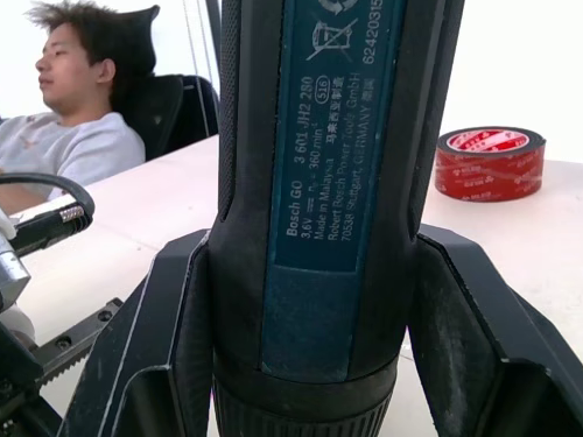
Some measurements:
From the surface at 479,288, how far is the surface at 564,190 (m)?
0.487 metres.
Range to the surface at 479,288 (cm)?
6.7 centimetres.
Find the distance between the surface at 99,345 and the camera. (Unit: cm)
6.1 centimetres.
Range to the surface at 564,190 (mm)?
481 millimetres.
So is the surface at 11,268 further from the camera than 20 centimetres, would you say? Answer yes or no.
No.
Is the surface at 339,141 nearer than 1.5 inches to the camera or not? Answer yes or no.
No.
